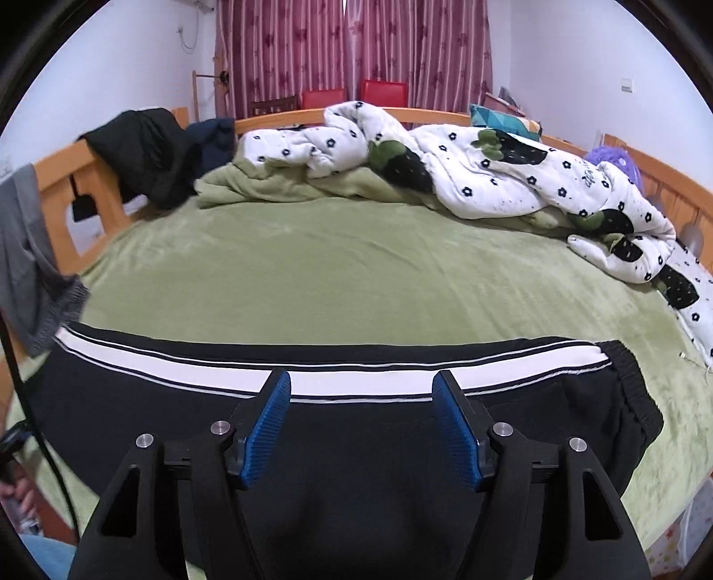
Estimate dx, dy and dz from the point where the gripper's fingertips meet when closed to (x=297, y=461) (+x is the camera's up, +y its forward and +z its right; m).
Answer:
(-0.089, 0.062, -0.052)

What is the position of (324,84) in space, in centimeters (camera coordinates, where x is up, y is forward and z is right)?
(175.8, 167.0, -30.1)

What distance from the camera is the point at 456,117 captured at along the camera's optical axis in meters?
0.778

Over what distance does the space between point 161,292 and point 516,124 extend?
1167mm

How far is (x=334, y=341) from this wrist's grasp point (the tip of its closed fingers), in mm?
208

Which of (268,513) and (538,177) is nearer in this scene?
(268,513)

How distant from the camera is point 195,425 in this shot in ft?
0.666

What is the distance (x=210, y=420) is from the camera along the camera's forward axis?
20.9cm

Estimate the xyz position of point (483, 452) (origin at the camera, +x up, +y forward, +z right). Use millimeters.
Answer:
(-43, 66, 35)

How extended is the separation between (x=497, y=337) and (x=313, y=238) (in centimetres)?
38.8

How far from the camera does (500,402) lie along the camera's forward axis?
23.6 centimetres

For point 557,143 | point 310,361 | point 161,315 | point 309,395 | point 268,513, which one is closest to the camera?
point 268,513

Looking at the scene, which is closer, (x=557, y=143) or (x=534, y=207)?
(x=534, y=207)

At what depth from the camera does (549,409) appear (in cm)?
21.5

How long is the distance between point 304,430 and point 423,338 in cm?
18.7

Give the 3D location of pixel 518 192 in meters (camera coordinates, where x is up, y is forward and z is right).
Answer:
(0.274, 0.556, 0.384)

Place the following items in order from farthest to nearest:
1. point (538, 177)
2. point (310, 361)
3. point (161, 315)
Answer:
point (538, 177)
point (161, 315)
point (310, 361)

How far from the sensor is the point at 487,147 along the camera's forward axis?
23.28 inches

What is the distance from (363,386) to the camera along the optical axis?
0.880ft

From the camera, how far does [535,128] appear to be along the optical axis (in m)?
0.735

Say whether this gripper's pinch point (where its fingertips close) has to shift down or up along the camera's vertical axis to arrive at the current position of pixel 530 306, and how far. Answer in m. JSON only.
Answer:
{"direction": "up", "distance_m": 0.033}

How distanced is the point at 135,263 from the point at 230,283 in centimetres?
35.4

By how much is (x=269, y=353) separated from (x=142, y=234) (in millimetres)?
736

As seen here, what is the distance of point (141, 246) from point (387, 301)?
2.248 ft

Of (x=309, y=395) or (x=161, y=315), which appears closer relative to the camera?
(x=309, y=395)

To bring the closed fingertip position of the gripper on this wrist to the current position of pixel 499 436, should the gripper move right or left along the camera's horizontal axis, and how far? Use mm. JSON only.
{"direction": "right", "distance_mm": 41}

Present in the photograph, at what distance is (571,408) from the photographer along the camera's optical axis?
0.208 metres
